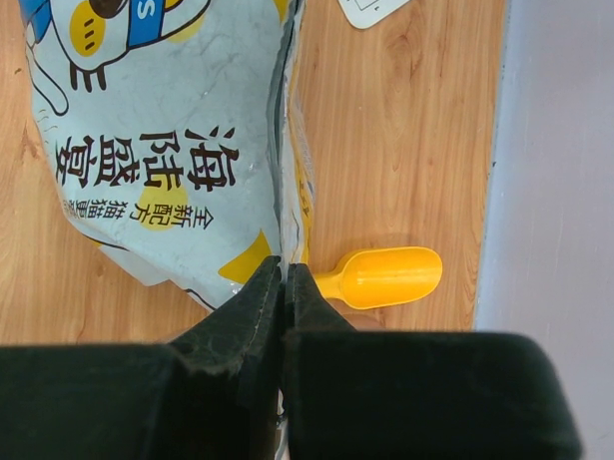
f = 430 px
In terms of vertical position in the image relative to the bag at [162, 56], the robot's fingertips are further down.
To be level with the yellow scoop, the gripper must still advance 14.7 centimetres.
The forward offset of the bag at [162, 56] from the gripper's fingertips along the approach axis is 7.2 centimetres.
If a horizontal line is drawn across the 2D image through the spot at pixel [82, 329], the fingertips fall above it.
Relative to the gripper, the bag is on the left.
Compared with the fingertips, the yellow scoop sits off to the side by 8.5 centimetres right.
